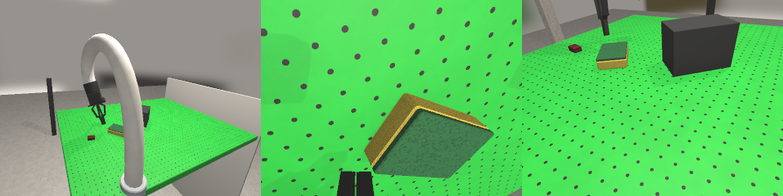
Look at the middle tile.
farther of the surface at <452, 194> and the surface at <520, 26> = the surface at <452, 194>
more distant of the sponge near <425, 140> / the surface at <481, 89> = the surface at <481, 89>
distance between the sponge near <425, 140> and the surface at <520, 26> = 0.117m
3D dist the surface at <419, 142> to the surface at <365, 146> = 0.050m
